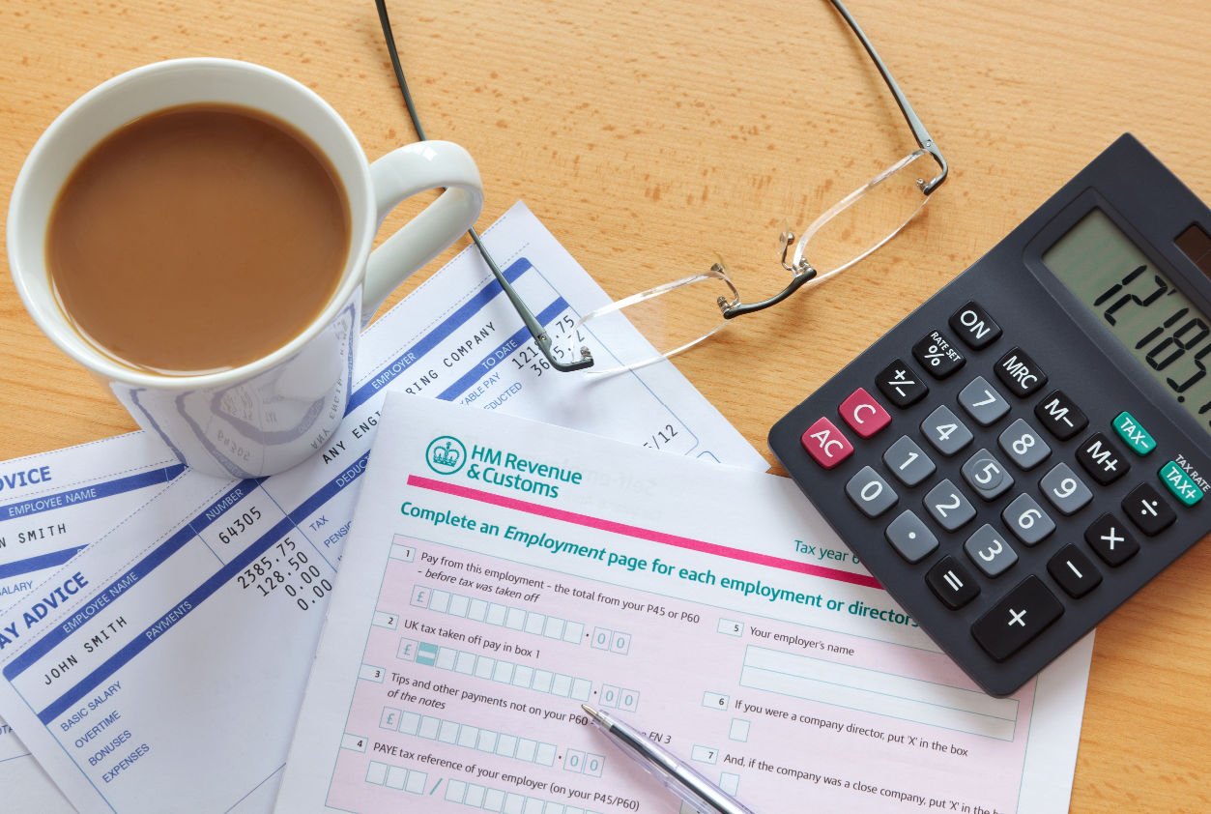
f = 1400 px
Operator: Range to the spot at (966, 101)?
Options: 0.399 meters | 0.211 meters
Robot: 0.399 meters
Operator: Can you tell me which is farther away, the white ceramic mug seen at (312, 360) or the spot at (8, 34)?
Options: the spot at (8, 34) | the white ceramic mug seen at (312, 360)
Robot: the spot at (8, 34)
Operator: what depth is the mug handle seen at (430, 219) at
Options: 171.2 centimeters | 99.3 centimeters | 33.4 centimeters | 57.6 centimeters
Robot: 33.4 centimeters
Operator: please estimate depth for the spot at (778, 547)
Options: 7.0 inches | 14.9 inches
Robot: 14.9 inches
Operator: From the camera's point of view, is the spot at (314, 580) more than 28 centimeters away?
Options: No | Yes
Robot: Yes
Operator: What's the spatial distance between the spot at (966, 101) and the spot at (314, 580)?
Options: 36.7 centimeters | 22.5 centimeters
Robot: 22.5 centimeters
